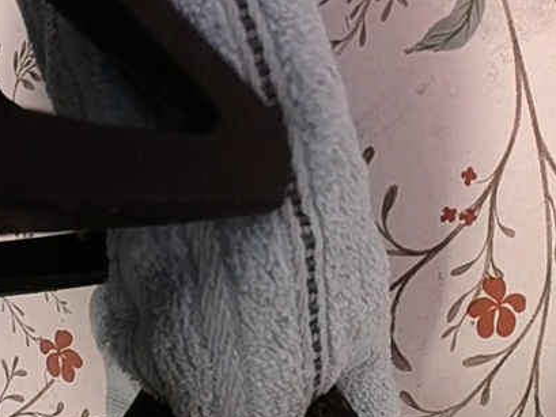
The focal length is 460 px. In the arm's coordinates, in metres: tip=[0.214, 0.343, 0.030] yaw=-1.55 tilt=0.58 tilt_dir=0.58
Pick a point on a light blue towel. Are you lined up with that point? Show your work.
Light blue towel: pixel (239, 318)
Where the gripper would land: (240, 395)
Offset right in the image: about 0.006 m
Offset up in the image: about 0.024 m
Image right, in the arm's axes = (cos(yaw), sin(yaw)) = (cos(-1.55), sin(-1.55)) = (0.021, -1.000)
Image up, in the arm's axes = (-sin(yaw), cos(yaw)) = (1.000, 0.021)
Move = offset right * image right + offset up * image up = 0.006 * (0.021, -1.000) + 0.024 * (1.000, 0.021) = (0.024, -0.005) m
Target = tip + move = (0.214, 0.343) + (0.024, -0.005) = (0.238, 0.338) m
Length of the move = sqrt(0.024^2 + (-0.005)^2) = 0.025 m
Lined up (within 0.02 m)? 0.025 >= 0.02, so no
